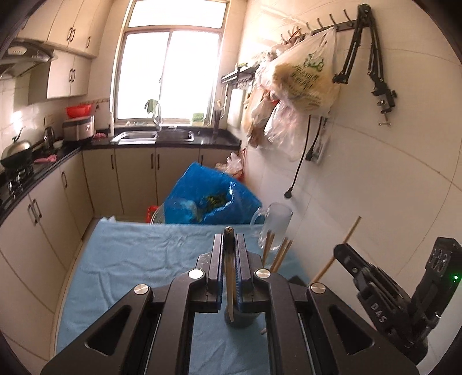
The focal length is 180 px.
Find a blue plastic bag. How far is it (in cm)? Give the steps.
Position in the image: (208, 199)
Edge pixels: (169, 192), (253, 194)
Apparent span = √((253 - 169)² + (194 - 192)²) = 84 px
Physical span ≈ 40.7 cm
Depth = focal length · physical span / apparent span = 180 · 40.7 / 84 = 87.2 cm
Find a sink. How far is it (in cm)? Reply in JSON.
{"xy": [136, 136], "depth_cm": 145.6}
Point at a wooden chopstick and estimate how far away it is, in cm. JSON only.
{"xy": [230, 277], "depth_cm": 11.9}
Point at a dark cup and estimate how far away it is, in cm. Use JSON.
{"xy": [242, 319], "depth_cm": 29.4}
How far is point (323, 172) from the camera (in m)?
0.588
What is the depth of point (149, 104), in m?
1.422
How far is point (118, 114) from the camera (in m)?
1.614
